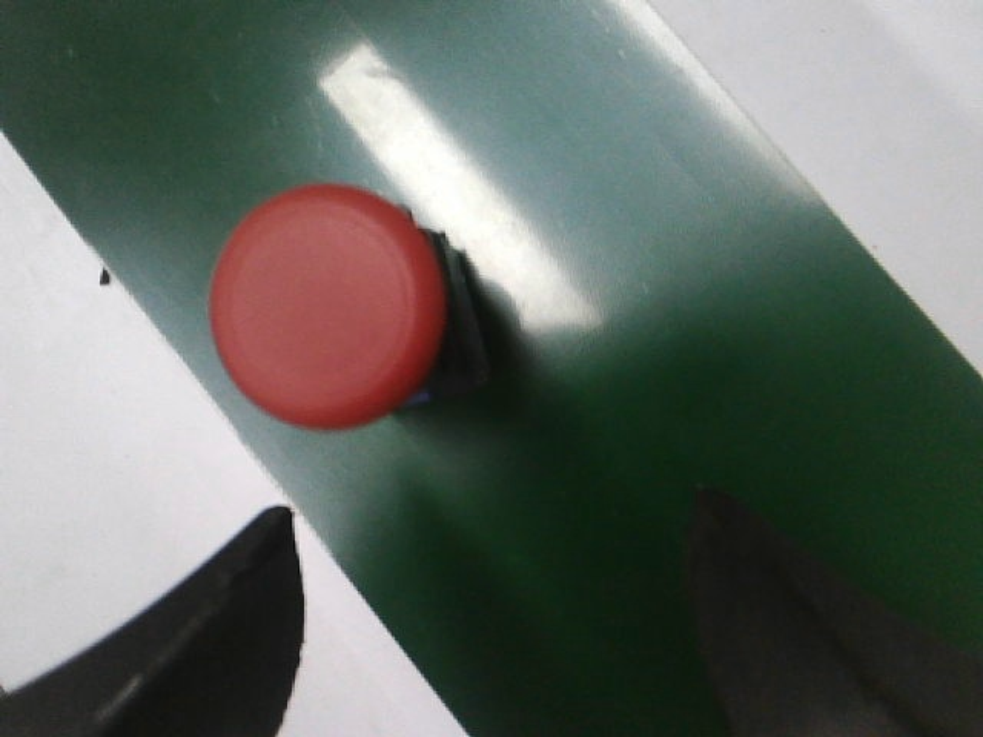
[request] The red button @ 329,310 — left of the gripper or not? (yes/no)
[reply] yes
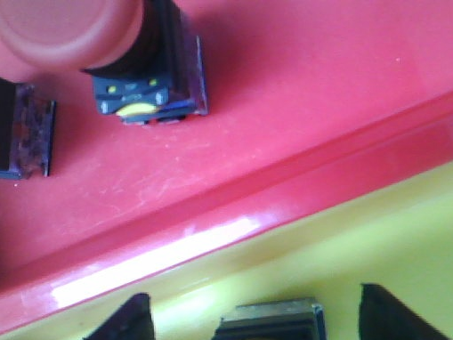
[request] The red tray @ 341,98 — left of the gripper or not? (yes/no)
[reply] no
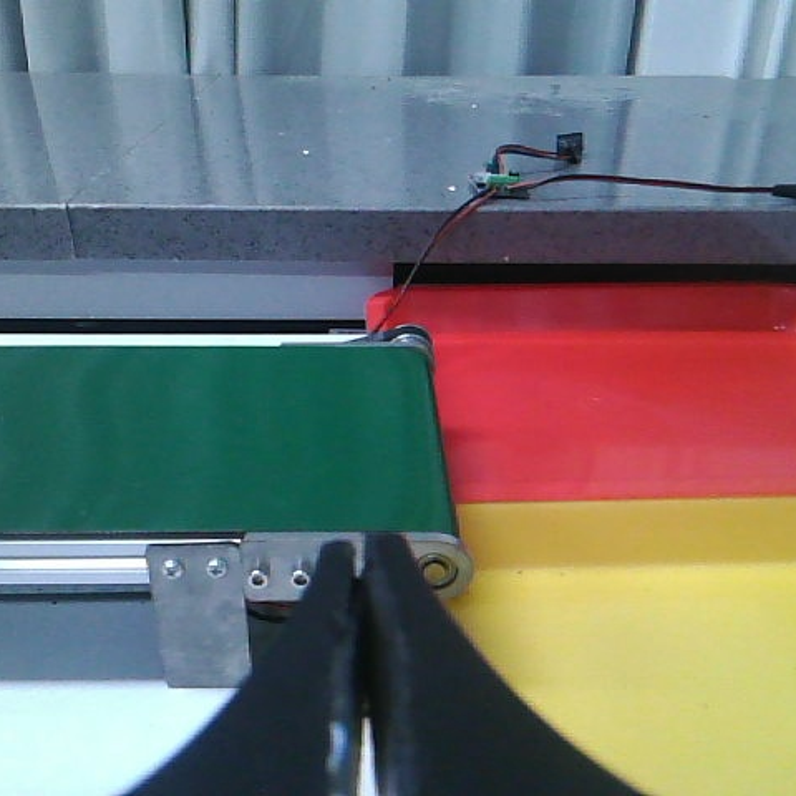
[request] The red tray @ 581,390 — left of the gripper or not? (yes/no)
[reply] no
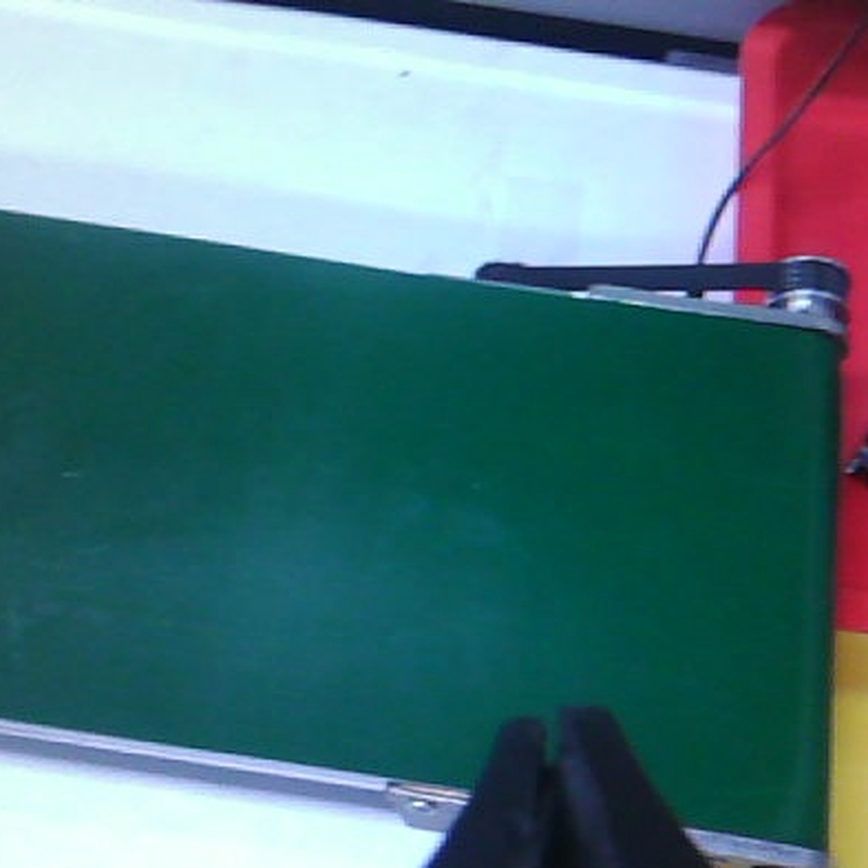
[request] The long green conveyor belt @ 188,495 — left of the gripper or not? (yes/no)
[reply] yes
